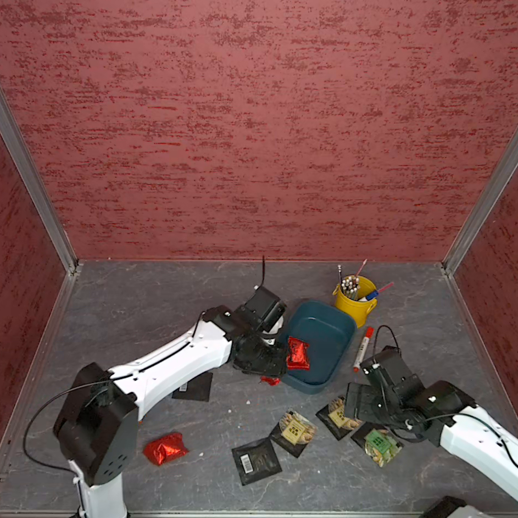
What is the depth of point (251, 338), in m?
0.629
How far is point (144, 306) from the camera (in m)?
1.130
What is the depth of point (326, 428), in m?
0.905
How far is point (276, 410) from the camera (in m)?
0.934
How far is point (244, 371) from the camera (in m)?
0.781
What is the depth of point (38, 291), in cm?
109.4
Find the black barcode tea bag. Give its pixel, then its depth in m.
(255, 460), 0.858 m
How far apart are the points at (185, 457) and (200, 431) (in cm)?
6.5
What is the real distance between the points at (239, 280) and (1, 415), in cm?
69.8
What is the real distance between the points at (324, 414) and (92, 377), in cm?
60.4
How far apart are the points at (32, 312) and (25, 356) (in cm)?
11.8
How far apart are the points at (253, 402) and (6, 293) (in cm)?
64.1
